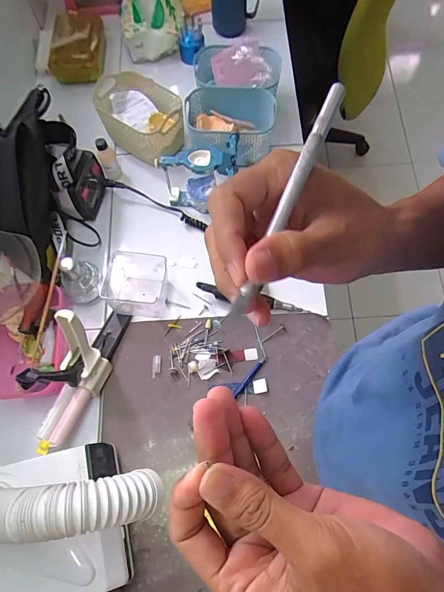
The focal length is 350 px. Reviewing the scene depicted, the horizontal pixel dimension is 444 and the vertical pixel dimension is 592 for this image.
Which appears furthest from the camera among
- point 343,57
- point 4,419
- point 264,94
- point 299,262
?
point 343,57

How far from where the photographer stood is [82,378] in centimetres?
54.2

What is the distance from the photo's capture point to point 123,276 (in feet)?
2.277

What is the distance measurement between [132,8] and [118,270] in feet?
2.124

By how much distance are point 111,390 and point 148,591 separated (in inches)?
12.18

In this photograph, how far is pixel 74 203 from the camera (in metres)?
0.713

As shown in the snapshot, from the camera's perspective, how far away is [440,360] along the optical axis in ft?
0.811

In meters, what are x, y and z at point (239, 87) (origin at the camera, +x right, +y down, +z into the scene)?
(0.038, -0.397, 0.829)

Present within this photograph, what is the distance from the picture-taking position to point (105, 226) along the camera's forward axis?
76.4cm

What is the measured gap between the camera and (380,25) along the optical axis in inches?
51.56

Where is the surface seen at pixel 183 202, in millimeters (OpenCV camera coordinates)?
(-74, -167, 764)

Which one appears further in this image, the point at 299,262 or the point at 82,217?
the point at 82,217

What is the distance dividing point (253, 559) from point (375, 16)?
1.519 m

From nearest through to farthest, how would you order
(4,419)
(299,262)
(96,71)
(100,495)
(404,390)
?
(299,262) → (404,390) → (100,495) → (4,419) → (96,71)

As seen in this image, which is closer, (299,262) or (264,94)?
(299,262)

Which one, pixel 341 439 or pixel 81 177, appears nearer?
pixel 341 439

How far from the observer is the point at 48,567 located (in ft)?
1.298

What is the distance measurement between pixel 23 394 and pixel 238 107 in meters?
0.672

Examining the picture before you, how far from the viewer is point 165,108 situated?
0.862 metres

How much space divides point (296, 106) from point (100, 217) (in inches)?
19.65

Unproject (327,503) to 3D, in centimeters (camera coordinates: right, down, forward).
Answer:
(5.5, 11.0, 16.5)

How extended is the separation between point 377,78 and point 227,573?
1741 millimetres

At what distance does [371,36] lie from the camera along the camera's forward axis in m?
1.319
